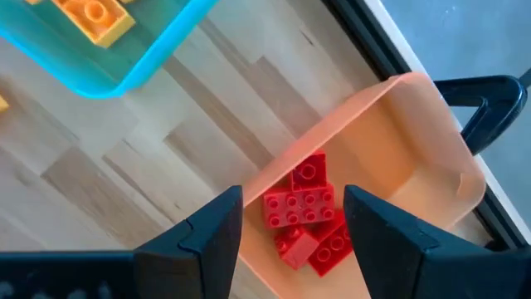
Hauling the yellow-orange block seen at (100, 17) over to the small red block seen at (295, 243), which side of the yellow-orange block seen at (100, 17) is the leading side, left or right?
Right
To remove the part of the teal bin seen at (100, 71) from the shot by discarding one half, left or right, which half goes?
Left
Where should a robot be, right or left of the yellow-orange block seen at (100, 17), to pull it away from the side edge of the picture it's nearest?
Right
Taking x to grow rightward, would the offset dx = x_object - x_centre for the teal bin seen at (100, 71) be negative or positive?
Negative
